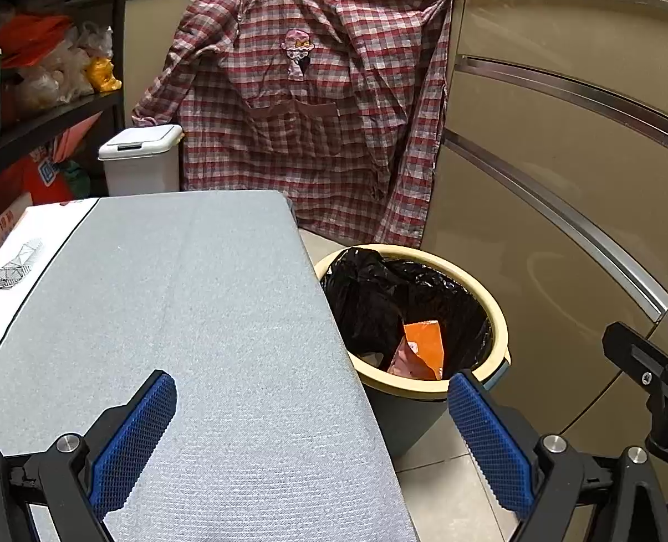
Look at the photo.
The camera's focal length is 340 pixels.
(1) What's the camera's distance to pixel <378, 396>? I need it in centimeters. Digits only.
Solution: 37.6
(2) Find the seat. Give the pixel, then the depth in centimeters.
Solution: no seat visible
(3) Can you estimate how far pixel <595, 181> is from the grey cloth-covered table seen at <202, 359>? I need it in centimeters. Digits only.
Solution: 49.8
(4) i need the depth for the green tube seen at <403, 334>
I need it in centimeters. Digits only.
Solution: not in the image
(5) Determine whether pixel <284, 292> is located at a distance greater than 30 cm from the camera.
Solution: yes
